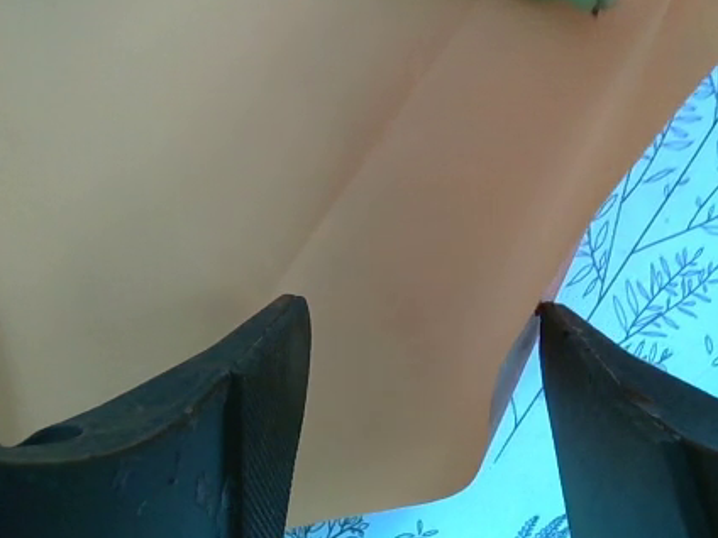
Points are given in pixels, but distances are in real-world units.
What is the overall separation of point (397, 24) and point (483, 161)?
0.043 meters

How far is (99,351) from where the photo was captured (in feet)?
0.573

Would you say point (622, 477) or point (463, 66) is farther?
point (463, 66)

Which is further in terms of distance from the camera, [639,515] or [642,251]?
[642,251]

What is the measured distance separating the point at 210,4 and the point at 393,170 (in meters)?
0.064

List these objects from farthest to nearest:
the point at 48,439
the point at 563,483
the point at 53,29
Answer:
the point at 53,29, the point at 563,483, the point at 48,439

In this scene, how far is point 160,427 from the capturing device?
8.1 centimetres

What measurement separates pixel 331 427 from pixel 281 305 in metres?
0.050

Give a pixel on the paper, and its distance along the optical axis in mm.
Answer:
(187, 127), 173 mm

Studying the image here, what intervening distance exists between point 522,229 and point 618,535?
0.331 ft

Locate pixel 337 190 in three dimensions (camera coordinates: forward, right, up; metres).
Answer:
(0.175, -0.005, 0.021)

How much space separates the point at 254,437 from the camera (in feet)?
0.350

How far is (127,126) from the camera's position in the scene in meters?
0.172

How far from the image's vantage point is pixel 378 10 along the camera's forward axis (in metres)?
0.173

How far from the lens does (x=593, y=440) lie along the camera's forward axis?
0.099 metres

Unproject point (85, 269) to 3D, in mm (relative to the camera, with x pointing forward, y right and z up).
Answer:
(173, -69, 0)

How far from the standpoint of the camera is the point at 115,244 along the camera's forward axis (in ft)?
0.569

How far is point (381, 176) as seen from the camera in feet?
0.575
